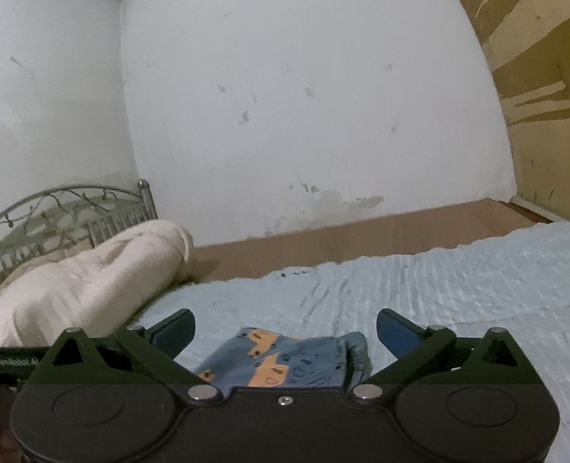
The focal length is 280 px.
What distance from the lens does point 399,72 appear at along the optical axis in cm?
115.9

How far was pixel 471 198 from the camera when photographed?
1183mm

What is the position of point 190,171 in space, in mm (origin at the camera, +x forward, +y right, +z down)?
(1743, -616, -395)

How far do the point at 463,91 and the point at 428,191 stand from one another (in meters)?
0.565

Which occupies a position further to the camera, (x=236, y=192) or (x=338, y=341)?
(x=236, y=192)

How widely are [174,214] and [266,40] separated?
131.4cm

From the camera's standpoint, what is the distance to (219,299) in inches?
26.81

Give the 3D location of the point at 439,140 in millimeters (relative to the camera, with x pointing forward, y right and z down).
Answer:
(1181, 753, -454)

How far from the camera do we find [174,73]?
62.80 inches

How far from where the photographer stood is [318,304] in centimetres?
52.3

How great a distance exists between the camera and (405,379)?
0.060m

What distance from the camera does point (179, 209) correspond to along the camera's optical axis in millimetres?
1859

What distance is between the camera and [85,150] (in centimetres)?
145.5

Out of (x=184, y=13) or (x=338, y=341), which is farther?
(x=184, y=13)

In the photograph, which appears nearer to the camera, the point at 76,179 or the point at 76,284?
the point at 76,284

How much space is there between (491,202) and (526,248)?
76.2cm

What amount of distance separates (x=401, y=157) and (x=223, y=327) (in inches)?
45.79
